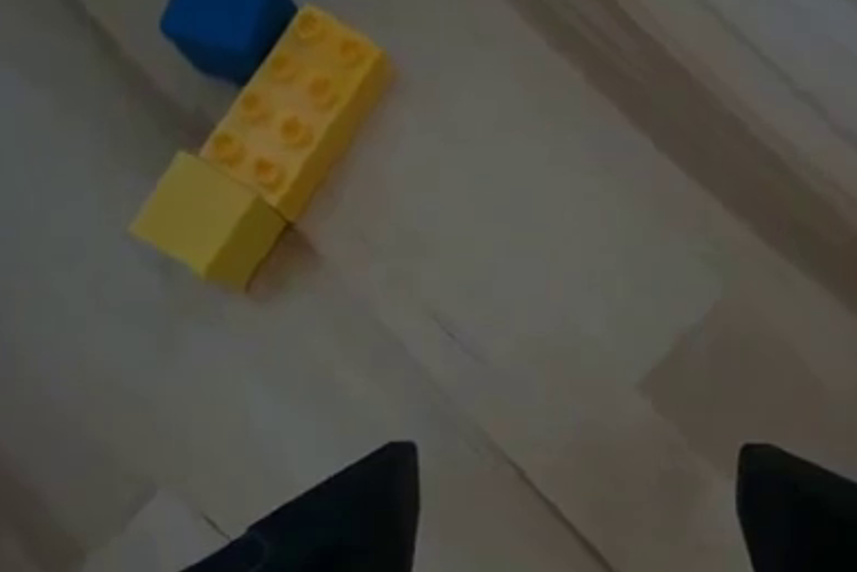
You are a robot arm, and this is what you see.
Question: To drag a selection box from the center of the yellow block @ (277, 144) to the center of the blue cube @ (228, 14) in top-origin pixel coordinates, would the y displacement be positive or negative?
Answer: negative

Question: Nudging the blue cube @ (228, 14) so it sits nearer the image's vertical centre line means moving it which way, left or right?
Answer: right

